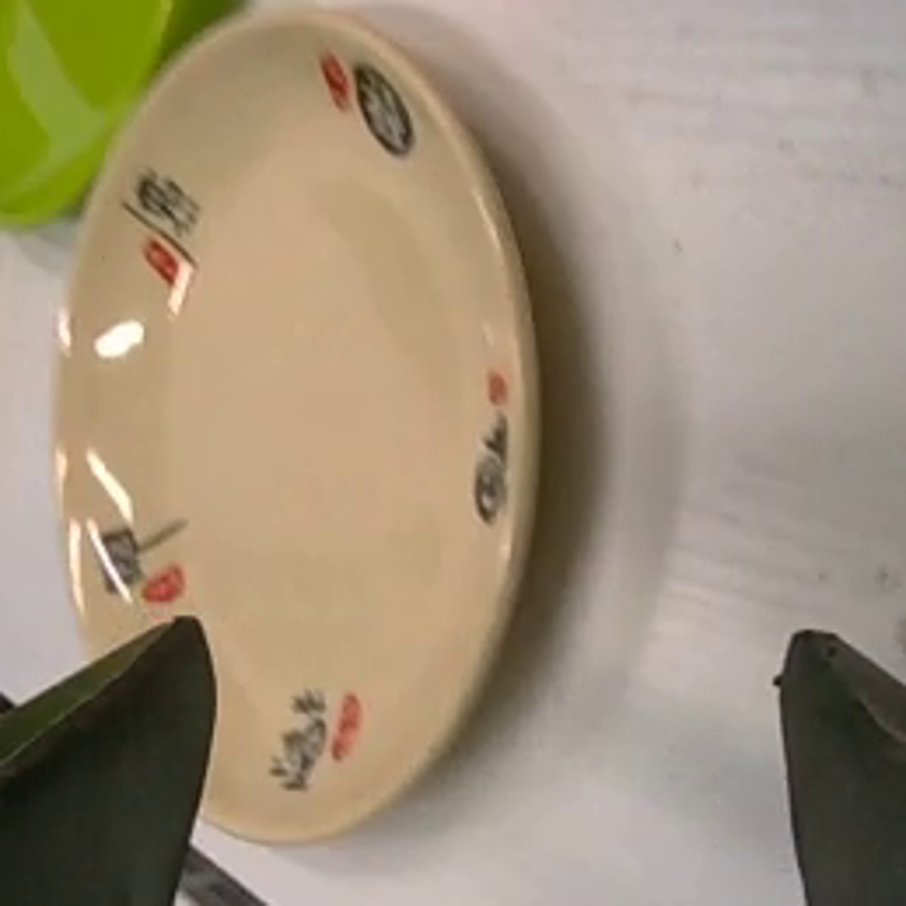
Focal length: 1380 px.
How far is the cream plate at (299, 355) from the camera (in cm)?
24.6
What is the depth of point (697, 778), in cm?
19.7
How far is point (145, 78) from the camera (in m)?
0.28
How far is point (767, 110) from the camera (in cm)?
18.6
